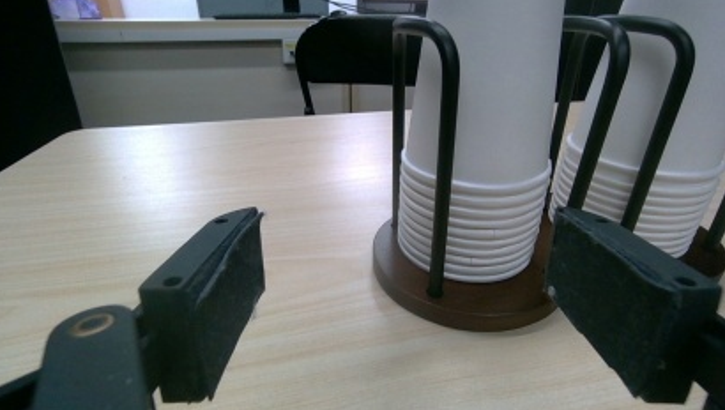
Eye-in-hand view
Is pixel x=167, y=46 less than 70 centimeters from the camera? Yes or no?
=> no
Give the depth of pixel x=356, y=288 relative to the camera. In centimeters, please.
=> 20.7 centimeters
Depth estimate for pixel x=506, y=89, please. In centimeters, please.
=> 15.4 centimeters
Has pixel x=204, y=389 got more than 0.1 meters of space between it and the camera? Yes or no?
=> no
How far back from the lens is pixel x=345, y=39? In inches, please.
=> 36.9 inches
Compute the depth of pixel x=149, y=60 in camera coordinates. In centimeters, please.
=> 135.1 centimeters
